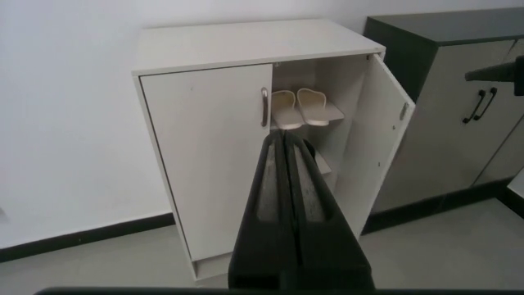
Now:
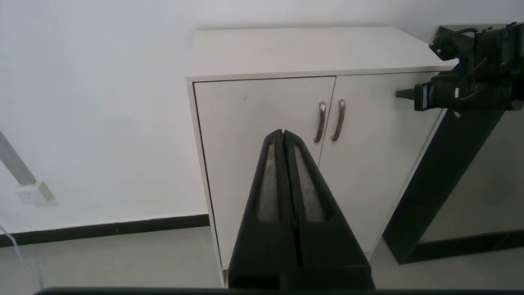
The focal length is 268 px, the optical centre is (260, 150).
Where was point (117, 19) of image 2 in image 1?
[57, 21]
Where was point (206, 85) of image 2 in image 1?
[153, 78]
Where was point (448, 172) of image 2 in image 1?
hidden
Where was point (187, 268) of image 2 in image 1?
[157, 267]
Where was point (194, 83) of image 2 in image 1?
[140, 76]
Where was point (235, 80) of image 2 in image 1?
[179, 72]
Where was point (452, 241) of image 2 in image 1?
[400, 209]
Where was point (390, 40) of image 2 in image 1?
[323, 31]
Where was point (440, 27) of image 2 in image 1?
[367, 17]
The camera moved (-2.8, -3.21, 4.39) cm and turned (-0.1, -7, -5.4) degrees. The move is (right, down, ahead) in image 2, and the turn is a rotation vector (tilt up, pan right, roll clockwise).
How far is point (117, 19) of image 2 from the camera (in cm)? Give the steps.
Match in image 1: (57, 21)
Lens distortion: small
Without the rotation = (57, 21) rotated by (0.1, 7, 5.4) degrees = (116, 15)
Disparity in y = 15 - 19 = -4 px, too small to triangulate
Depth ≈ 58.6 cm
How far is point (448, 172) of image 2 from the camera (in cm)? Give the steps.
Match in image 1: hidden, so can't triangulate
Depth ≈ 69.8 cm
